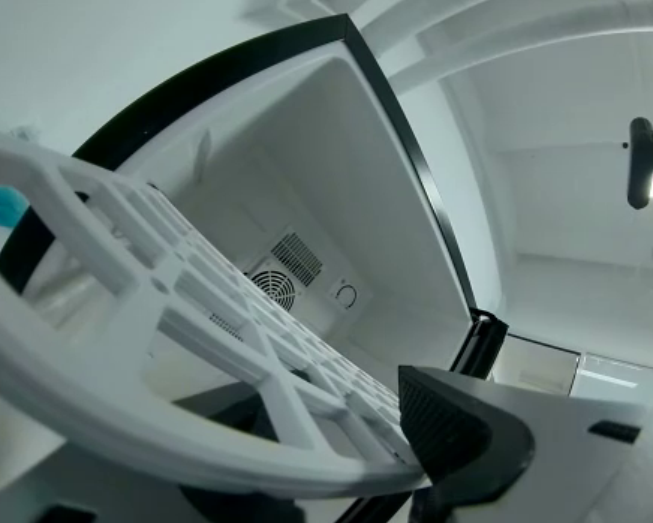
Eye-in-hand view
From where this photo was taken, how far away is point (390, 378)? 12.2 inches.
How far back from the lens is point (372, 134)? 6.3 inches.
Please tell me the depth of point (187, 152) as seen from the camera. 4.4 inches.
So how far away from us is point (319, 309) in this picture? 15.3 inches.
More than 7 inches between the camera and point (381, 279)? (Y/N) Y.
I want to know how far point (527, 357) is from the camera. 79.7 inches.
